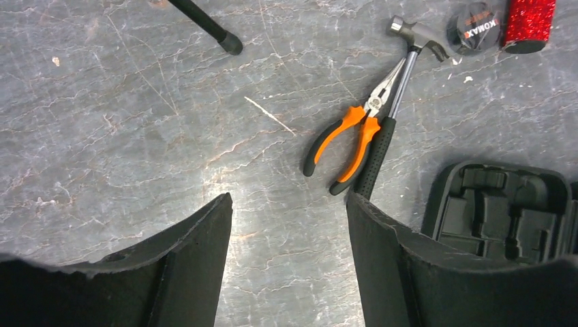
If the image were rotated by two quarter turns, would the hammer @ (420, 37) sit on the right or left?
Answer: left
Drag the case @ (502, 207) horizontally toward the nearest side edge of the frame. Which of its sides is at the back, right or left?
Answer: left
